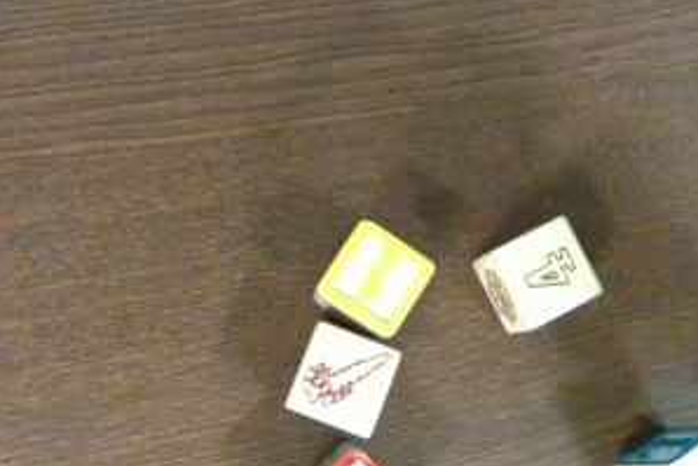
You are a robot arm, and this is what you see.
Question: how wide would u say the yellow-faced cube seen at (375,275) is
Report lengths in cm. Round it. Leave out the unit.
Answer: 3

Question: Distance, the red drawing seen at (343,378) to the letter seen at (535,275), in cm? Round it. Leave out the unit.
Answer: 7

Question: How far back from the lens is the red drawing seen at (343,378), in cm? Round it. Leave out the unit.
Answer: 25

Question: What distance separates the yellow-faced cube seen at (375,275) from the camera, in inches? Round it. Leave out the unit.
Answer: 10

